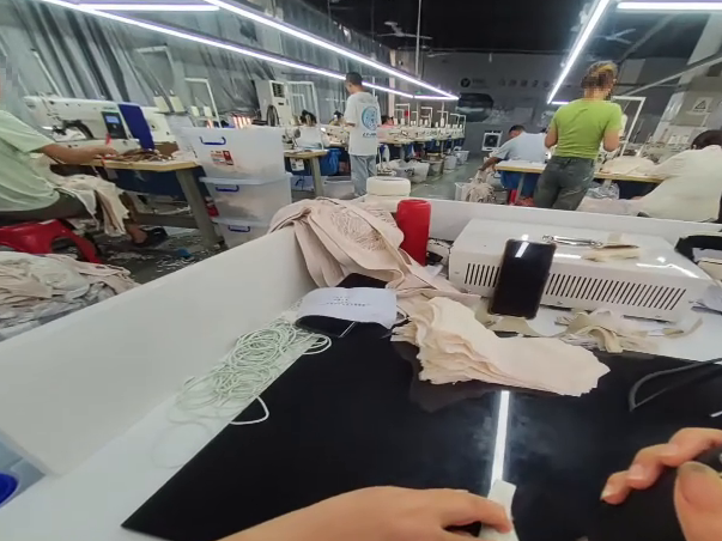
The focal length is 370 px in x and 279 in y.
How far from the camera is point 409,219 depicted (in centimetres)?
72.2

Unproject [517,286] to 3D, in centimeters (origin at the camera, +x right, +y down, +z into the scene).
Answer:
(24.5, 3.1, 55.3)

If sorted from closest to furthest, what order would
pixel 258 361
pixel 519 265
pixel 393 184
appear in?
pixel 258 361 < pixel 519 265 < pixel 393 184

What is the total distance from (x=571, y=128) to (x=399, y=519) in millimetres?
2741

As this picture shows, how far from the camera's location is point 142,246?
109.74 inches

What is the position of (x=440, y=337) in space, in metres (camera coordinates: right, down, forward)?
(0.086, 0.094, 0.382)

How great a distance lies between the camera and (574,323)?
511mm

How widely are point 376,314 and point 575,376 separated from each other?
0.918 ft

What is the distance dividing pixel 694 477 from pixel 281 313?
1.751ft

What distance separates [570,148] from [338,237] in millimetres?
2327

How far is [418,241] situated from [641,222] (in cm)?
48.2

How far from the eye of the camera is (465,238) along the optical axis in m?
0.655

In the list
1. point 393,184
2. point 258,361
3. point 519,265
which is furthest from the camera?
point 393,184

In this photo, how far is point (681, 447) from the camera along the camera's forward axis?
0.432ft

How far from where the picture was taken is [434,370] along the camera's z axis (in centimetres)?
38.8

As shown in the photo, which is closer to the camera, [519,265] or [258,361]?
[258,361]

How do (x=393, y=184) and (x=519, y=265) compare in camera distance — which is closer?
(x=519, y=265)

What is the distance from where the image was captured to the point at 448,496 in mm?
209

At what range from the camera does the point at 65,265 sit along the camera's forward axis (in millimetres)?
1527

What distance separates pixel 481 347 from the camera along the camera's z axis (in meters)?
0.400

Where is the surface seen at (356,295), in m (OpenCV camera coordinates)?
(-0.005, 0.049, 0.544)

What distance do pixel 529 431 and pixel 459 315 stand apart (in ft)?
2.542
